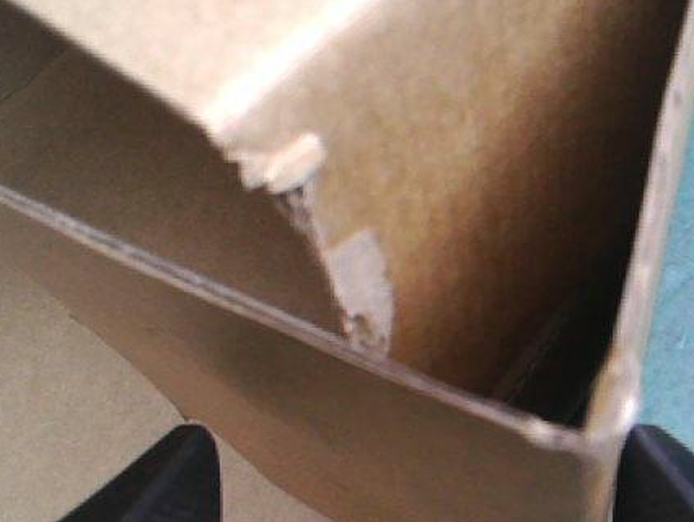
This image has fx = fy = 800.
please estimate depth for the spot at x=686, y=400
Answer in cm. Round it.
Its depth is about 23cm.
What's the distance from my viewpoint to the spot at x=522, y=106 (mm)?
Roughly 113mm from the viewpoint.
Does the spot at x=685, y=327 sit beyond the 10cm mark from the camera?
Yes
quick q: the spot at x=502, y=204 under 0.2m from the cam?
Yes
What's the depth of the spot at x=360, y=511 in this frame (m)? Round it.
Around 0.19m.
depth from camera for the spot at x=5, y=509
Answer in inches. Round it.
I'd estimate 11in.
